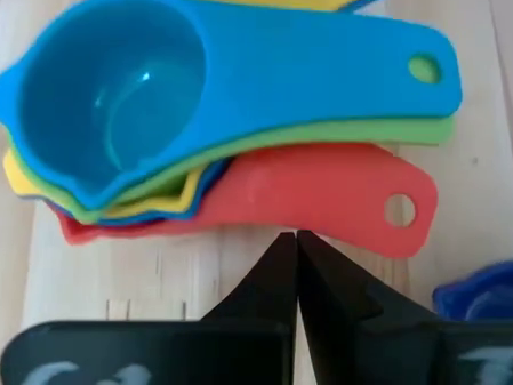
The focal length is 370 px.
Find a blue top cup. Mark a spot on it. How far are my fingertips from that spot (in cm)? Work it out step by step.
Where the fingertips would meet: at (293, 248), depth ≈ 11.0 cm
Blue top cup: at (160, 74), depth ≈ 12.8 cm
Forward = object depth - fingertip depth = 12.8 - 11.0 = 1.8 cm
Right of the fingertips ≈ -4.4 cm
Down from the fingertips ≈ -5.7 cm
Distance = √(forward² + right² + down²) = √(1.8² + (-4.4)² + (-5.7)²) = 7.4 cm
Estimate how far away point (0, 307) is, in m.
0.18
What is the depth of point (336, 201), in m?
0.11
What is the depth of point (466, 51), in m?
0.15
